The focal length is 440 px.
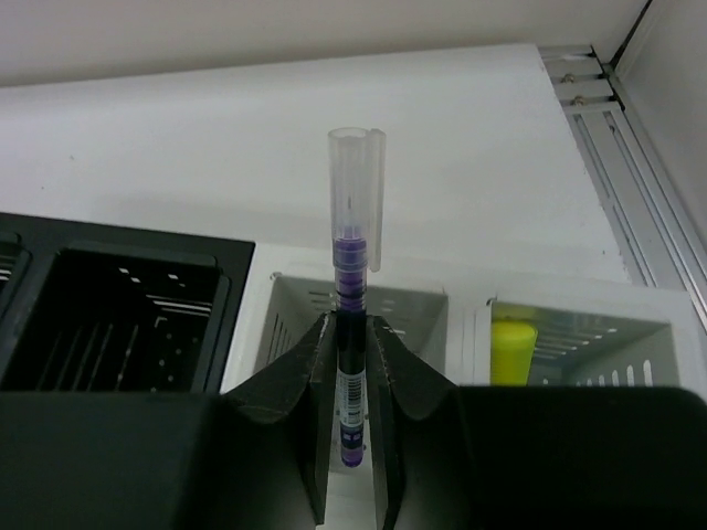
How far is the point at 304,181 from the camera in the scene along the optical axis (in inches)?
14.08

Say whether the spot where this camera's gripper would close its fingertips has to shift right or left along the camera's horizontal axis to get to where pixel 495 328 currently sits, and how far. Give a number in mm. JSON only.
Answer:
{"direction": "right", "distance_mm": 63}

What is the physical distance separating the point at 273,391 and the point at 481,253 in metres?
0.275

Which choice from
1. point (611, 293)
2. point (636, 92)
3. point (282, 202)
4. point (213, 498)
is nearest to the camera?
point (213, 498)

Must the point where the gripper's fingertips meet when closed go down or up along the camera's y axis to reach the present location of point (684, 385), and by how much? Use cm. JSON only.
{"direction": "down", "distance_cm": 2.6}

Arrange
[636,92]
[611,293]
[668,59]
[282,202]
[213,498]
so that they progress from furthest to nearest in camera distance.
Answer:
[636,92] → [668,59] → [282,202] → [611,293] → [213,498]

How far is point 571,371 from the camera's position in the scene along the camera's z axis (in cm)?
25.1

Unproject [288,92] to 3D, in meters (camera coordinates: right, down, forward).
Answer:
(-0.056, -0.156, 0.397)

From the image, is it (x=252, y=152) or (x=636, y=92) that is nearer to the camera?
(x=252, y=152)

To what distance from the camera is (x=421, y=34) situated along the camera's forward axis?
0.409 m

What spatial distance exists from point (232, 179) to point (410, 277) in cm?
22.7

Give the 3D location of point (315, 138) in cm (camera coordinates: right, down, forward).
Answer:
(-3.0, -10.7, 37.5)

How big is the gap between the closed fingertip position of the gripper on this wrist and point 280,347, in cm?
6.8

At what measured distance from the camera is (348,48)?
0.413 m

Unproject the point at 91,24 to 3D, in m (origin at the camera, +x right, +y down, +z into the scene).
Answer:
(-0.218, -0.201, 0.362)

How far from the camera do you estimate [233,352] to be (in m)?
0.172

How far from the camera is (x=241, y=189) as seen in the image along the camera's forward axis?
355 mm

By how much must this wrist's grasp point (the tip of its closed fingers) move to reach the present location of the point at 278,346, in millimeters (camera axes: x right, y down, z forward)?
(-33, 18, 54)

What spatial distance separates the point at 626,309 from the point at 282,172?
10.53 inches

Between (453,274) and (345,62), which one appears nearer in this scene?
(453,274)

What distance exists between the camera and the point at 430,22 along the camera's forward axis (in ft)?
1.305

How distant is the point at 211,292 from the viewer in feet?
0.710

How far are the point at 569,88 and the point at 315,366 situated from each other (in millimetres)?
436

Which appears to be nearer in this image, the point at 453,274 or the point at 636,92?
the point at 453,274

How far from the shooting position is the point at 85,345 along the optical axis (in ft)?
0.704

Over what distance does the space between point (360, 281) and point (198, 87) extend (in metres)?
0.345

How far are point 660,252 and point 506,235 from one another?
133mm
